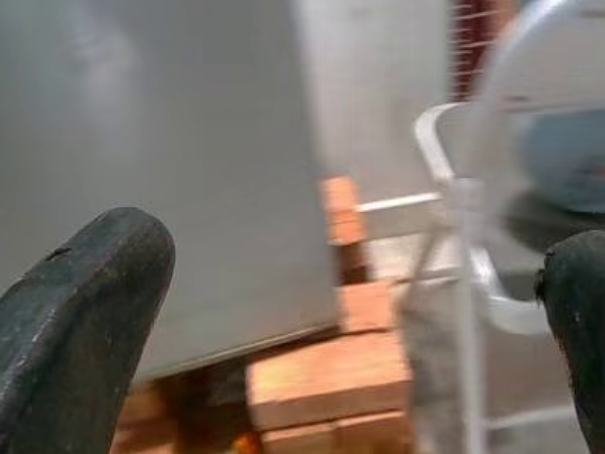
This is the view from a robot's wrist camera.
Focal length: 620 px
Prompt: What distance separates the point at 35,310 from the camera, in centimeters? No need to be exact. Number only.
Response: 7

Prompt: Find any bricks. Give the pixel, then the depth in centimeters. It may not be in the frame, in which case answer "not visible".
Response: 325,398, 81 centimetres

